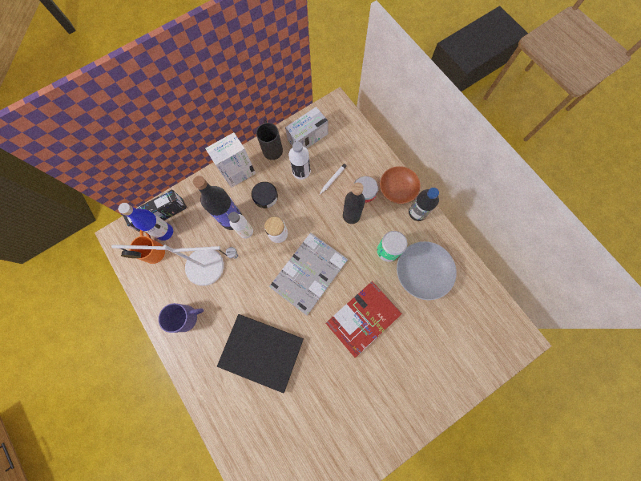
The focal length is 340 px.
Can you tell if the box located at (308, 128) is more than 200 cm away from the camera?
=> No
please estimate depth for the jar located at (276, 229)
Report lengths in centimeters.
=> The camera is 101.6 cm from the jar located at (276, 229).
What is the distance between the camera and the spot at pixel (98, 438) (centimeters)?
=> It's roughly 177.6 cm from the lens.
Estimate depth: the spot at pixel (158, 80). Report lengths in centimeters.
=> The spot at pixel (158, 80) sits about 104.8 cm away.
Is the can located at (392, 246) less than 75 cm out from the lens?
=> No
Tell me how far into the scene the spot at pixel (258, 322) sits, measured from the camera. Report lengths in centimeters.
=> Depth: 101.7 cm.
